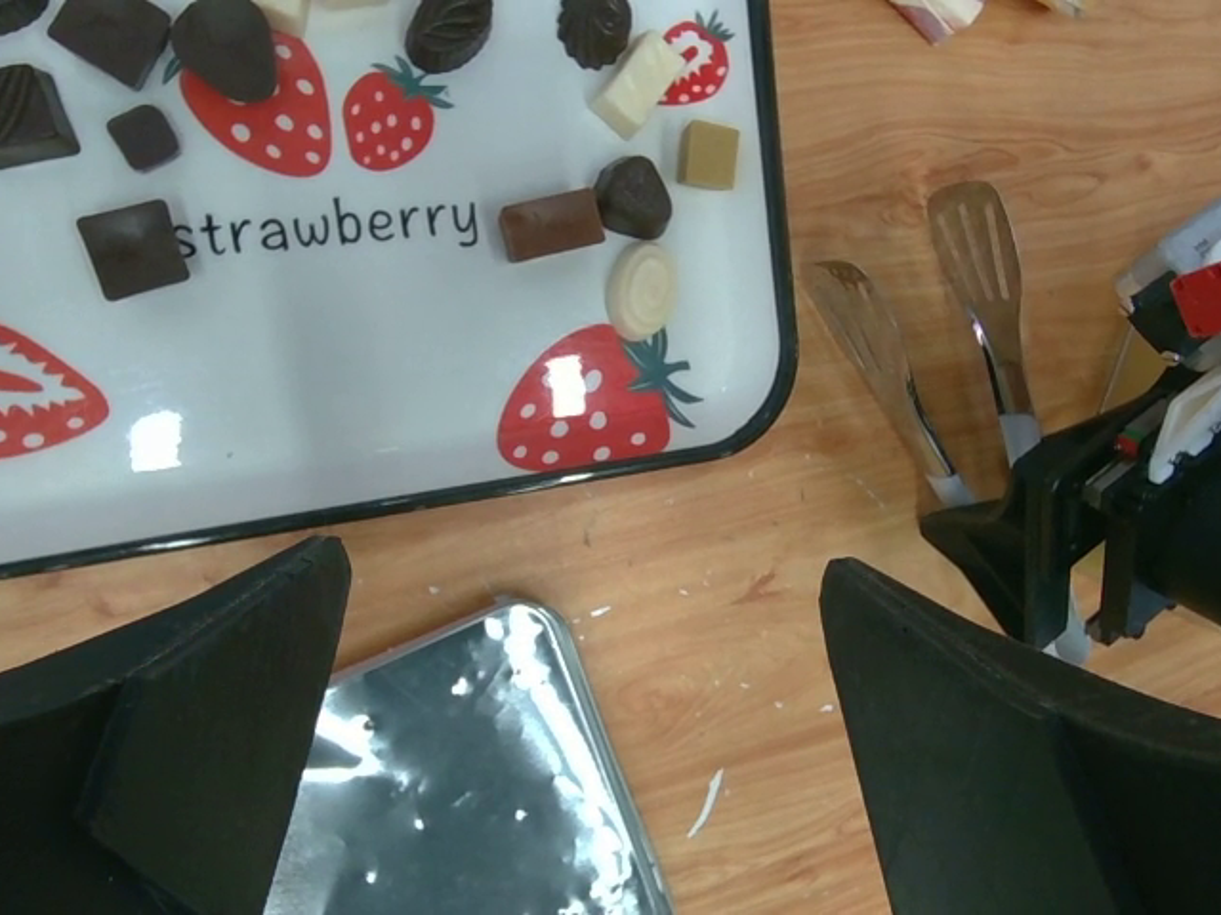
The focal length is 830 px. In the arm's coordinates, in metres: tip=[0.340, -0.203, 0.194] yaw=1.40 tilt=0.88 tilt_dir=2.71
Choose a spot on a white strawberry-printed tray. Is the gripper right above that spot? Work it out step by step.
White strawberry-printed tray: pixel (334, 439)
Where the gripper would land: (449, 496)
Offset right in the image ≈ -0.042 m
Offset up in the image ≈ 0.021 m
Image right, in the arm's axes = (cos(yaw), sin(yaw)) = (cos(1.40), sin(1.40)) = (0.170, 0.985)
Image up, in the arm's axes = (-sin(yaw), cos(yaw)) = (-0.985, 0.170)
Move = offset right * image right + offset up * image up = -0.042 * (0.170, 0.985) + 0.021 * (-0.985, 0.170) = (-0.028, -0.038) m
New position = tip + move = (0.340, -0.203) + (-0.028, -0.038) = (0.312, -0.241) m
Distance to move = sqrt((-0.028)^2 + (-0.038)^2) = 0.047 m
Lined up (within 0.02 m)? 0.047 >= 0.02, so no
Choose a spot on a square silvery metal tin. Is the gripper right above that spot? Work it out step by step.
Square silvery metal tin: pixel (468, 763)
Where the gripper would land: (449, 496)
Offset right in the image ≈ 0.011 m
Offset up in the image ≈ -0.109 m
Image right, in the arm's axes = (cos(yaw), sin(yaw)) = (cos(1.40), sin(1.40)) = (0.170, 0.985)
Image up, in the arm's axes = (-sin(yaw), cos(yaw)) = (-0.985, 0.170)
Move = offset right * image right + offset up * image up = 0.011 * (0.170, 0.985) + (-0.109) * (-0.985, 0.170) = (0.109, -0.008) m
New position = tip + move = (0.340, -0.203) + (0.109, -0.008) = (0.449, -0.211) m
Distance to move = sqrt(0.109^2 + (-0.008)^2) = 0.109 m
Lined up (within 0.02 m)? 0.109 >= 0.02, so no
